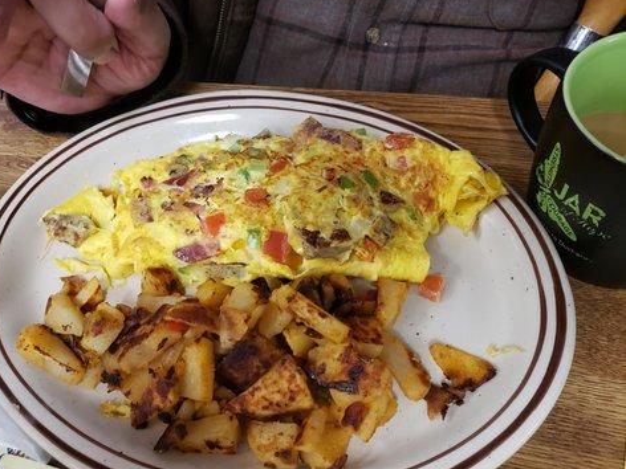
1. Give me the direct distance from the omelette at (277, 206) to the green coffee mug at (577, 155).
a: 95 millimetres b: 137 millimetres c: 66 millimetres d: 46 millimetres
b: 137 millimetres
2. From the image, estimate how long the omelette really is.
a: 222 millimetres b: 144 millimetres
a: 222 millimetres
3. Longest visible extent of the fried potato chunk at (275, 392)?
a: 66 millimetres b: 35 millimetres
b: 35 millimetres
